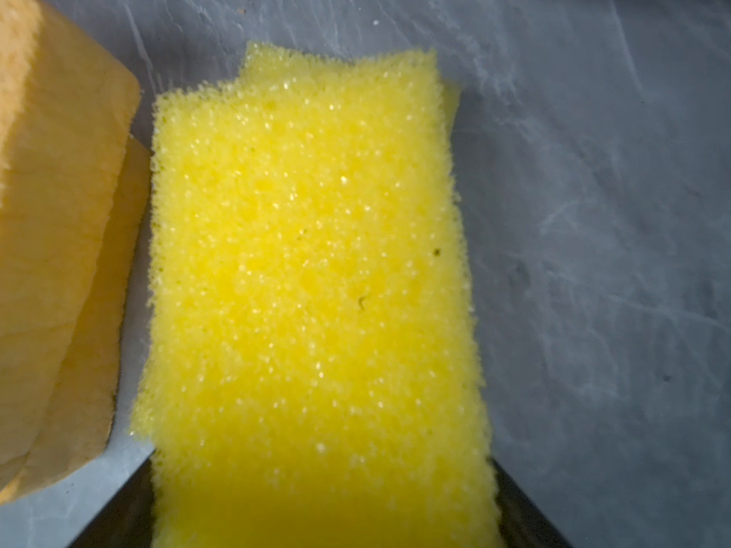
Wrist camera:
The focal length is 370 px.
Q1. Is point (299, 257) nearer than 1.3 inches to the camera or not?
A1. Nope.

Q2. Is point (68, 84) nearer to the point the photo was taken from than point (609, 396)?
A2. Yep.

Q3. Estimate the distance from the camera to point (562, 430).
A3. 4.7 inches.

